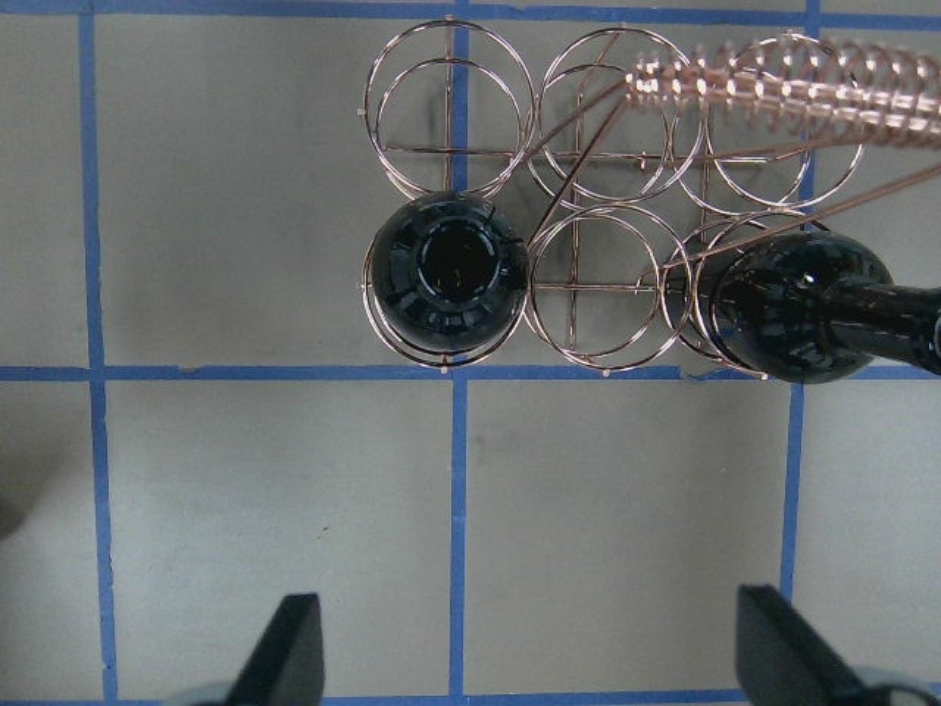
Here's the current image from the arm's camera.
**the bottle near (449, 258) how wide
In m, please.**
0.068 m

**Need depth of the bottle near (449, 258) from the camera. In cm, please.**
28.7 cm

